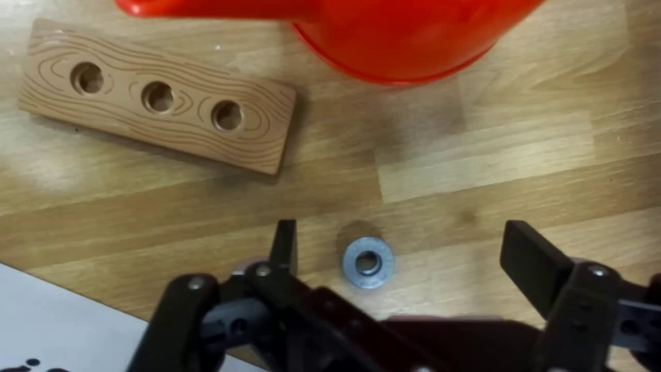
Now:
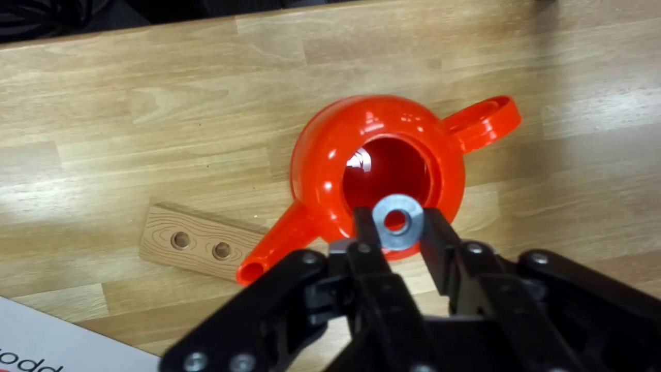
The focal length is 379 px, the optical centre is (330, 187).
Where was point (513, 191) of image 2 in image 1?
[652, 5]
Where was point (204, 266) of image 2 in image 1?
[129, 123]
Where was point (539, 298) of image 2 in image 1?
on the gripper
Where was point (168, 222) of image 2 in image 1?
[64, 46]
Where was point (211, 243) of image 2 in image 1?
[140, 82]
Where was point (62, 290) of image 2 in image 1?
out of view
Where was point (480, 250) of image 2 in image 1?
on the gripper
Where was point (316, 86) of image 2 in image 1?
out of view
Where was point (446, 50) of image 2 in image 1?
out of view
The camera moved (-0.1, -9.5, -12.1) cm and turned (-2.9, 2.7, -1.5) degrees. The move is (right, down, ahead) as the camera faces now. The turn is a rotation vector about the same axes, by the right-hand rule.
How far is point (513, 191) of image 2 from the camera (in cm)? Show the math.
Same point in image 1: (652, 5)
Lens distortion: small
Without the rotation = (652, 5) rotated by (2.9, -2.7, 1.5) degrees = (635, -3)
Shift in y = -3 - 191 = -194 px
Pixels from centre = -3 - 187 = -190 px
Depth = (focal length * move down - pixels from centre * move ahead) / shift = (379 * (-9.5) - (-190) * (-12.1)) / (-194) = (-3600.5 - 2299) / (-194) = -5899.5 / (-194) = 30.4 cm
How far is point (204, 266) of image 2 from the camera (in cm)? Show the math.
Same point in image 1: (129, 123)
Lens distortion: small
Without the rotation = (129, 123) rotated by (2.9, -2.7, 1.5) degrees = (105, 95)
Shift in y = 95 - 266 = -171 px
Pixels from centre = 95 - 187 = -92 px
Depth = (focal length * move down - pixels from centre * move ahead) / shift = (379 * (-9.5) - (-92) * (-12.1)) / (-171) = (-3600.5 - 1113.2) / (-171) = -4713.7 / (-171) = 27.6 cm
